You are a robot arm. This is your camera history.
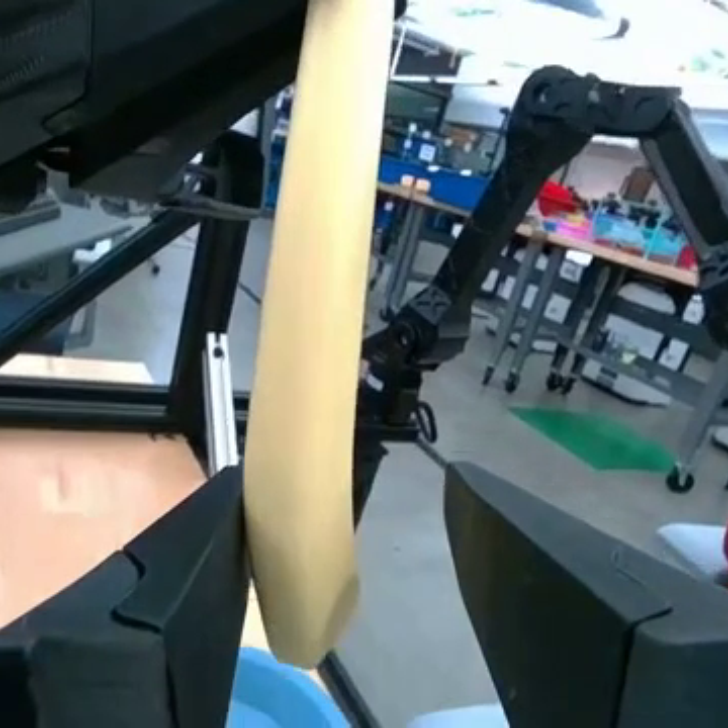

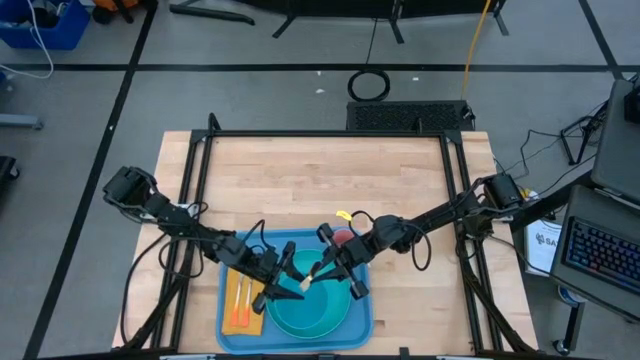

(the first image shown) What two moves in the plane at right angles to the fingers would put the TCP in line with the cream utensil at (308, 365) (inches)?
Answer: left 0.3 and up 1.0
